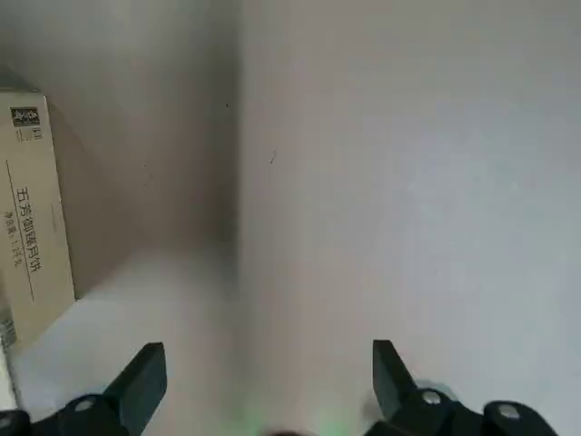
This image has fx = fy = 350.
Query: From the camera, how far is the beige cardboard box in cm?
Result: 50.0 centimeters.
